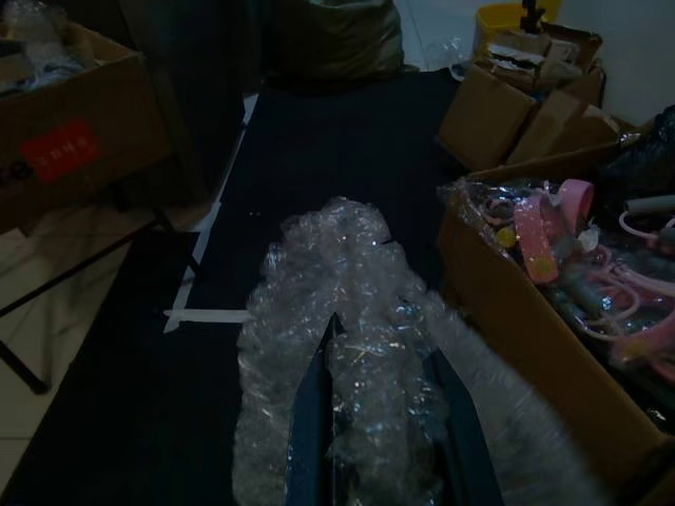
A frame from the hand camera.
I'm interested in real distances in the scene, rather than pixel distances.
Now find how far pixel (609, 237) is from pixel (301, 417). No need to be exact.
Just about 72 cm.

how far apart pixel (141, 308) and pixel (637, 270)
No need to be exact.
About 97 cm.

Depth reading at pixel (141, 308)? No need to be exact.
101 cm or so.

What's the depth of pixel (514, 296) in this frame? No need to be exact.
It's about 65 cm away.

